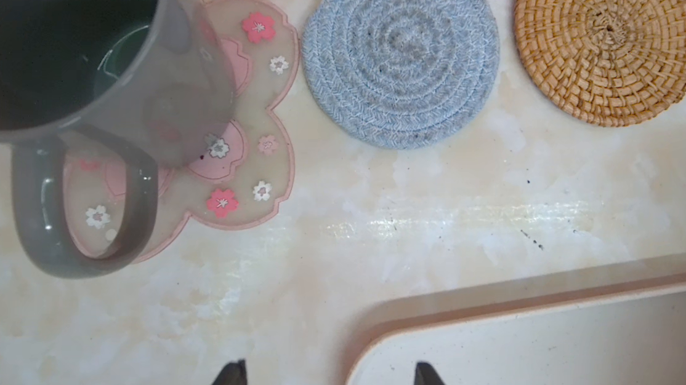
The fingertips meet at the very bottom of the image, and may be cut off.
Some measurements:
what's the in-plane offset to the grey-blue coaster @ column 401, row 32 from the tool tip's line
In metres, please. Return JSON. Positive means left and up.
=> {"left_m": -0.039, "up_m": 0.038}
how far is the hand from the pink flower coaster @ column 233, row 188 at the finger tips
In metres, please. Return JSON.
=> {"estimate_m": 0.137}
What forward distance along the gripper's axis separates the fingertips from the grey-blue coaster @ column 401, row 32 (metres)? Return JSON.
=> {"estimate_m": 0.167}
